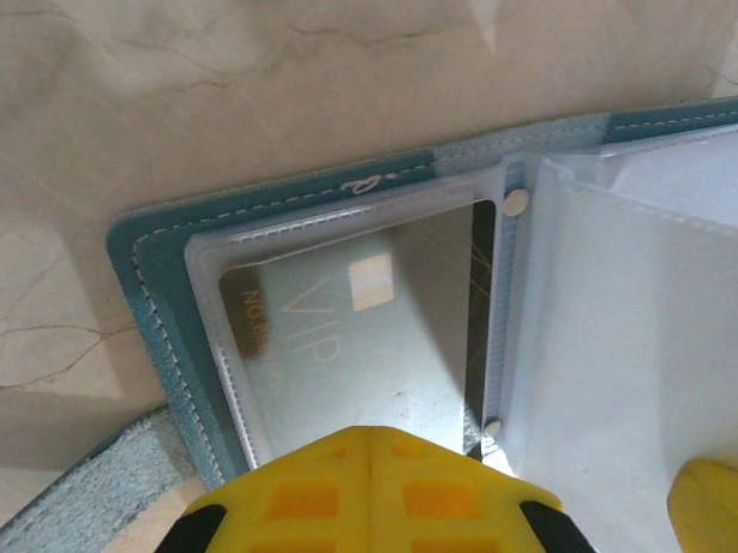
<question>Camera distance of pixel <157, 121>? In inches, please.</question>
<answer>The depth is 2.7 in.</answer>
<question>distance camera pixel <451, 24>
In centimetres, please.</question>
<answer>Looks like 8.1 cm.</answer>
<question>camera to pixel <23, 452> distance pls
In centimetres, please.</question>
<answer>Pixel <23, 452> sits about 8.6 cm away.</answer>
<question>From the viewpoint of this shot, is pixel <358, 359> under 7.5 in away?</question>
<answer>yes</answer>
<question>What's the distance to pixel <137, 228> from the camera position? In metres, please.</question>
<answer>Close to 0.074 m.</answer>
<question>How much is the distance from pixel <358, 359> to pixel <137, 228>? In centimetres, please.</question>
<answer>My estimate is 4.9 cm.</answer>
